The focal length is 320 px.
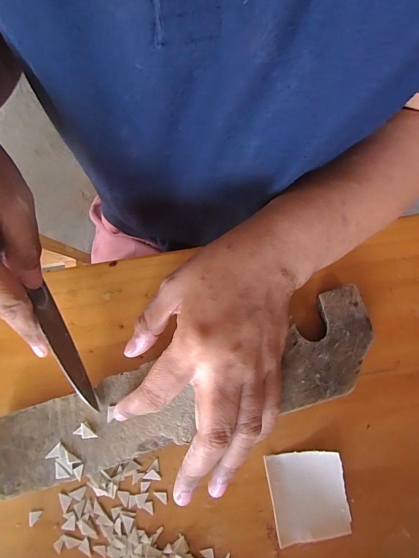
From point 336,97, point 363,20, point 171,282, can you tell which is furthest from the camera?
point 171,282

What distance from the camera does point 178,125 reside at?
201mm

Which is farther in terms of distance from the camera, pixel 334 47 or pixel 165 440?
pixel 165 440

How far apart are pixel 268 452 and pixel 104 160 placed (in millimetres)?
241

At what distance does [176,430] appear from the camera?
211 millimetres

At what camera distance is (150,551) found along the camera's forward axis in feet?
0.675

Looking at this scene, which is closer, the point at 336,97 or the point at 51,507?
the point at 336,97

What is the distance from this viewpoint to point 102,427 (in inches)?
8.35

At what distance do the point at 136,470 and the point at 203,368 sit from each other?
3.96 inches

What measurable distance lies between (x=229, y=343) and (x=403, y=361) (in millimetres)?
140

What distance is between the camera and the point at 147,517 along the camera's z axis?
0.694 feet

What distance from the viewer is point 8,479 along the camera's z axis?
206 mm

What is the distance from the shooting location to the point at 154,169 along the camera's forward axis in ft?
0.798

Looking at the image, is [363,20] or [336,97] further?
[336,97]

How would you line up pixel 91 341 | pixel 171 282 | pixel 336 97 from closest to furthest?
1. pixel 336 97
2. pixel 171 282
3. pixel 91 341

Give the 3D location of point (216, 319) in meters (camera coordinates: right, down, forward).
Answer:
(0.004, 0.022, 0.175)

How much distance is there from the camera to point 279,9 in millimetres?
131

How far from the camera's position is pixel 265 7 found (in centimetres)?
13.2

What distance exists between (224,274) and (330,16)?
131mm

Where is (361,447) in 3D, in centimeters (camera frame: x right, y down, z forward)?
(10.3, 11.4, 21.5)

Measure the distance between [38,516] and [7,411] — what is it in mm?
72

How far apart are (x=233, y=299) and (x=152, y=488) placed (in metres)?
0.142

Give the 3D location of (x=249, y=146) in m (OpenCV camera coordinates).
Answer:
(0.026, -0.087, 0.205)
